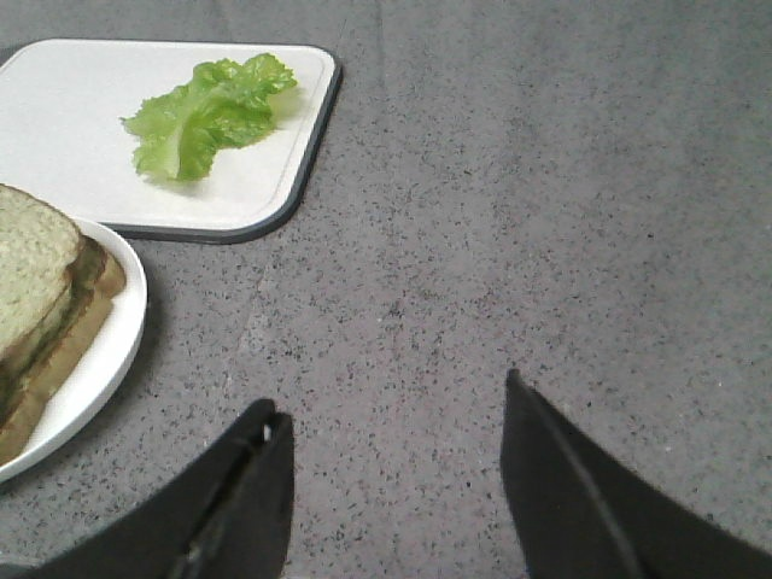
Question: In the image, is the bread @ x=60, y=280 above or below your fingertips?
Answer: Above

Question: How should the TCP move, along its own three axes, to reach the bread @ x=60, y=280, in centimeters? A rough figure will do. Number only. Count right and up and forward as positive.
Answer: (-17, -4, 19)

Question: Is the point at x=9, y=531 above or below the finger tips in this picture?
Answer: Below

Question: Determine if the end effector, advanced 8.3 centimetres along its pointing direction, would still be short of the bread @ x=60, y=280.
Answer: Yes

